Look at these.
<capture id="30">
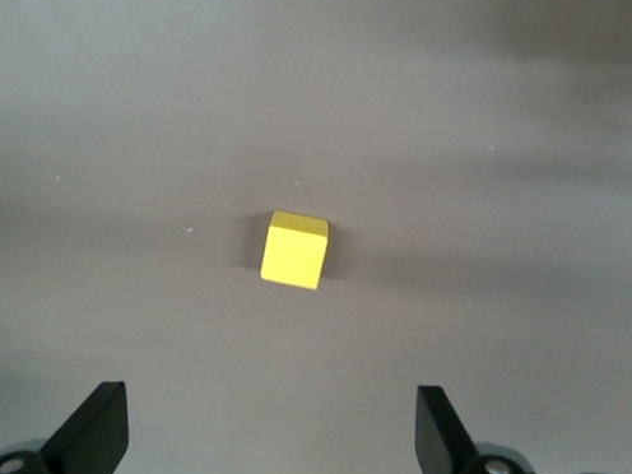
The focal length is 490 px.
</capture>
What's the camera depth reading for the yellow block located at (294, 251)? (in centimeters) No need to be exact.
about 42 cm
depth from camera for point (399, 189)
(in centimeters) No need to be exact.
about 45 cm
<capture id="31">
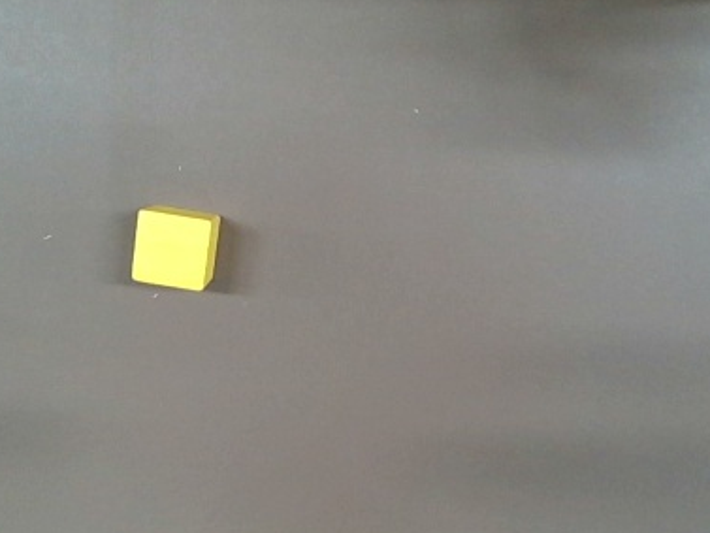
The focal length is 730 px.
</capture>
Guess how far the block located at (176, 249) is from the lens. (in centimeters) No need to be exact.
about 49 cm
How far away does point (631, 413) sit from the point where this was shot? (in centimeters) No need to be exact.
about 57 cm
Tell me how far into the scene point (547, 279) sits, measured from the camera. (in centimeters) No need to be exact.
about 55 cm
